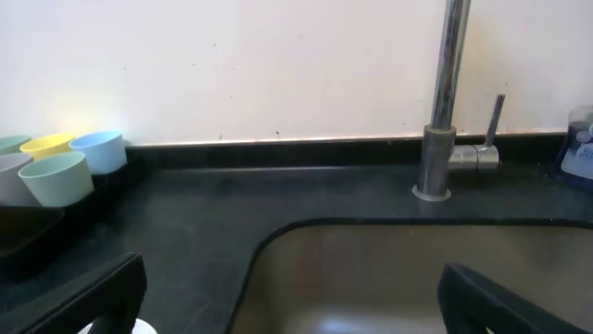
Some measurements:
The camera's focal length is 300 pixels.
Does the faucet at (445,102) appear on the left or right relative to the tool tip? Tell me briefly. That's right.
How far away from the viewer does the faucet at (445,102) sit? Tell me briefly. That's 0.347 m.
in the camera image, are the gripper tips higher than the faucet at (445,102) No.
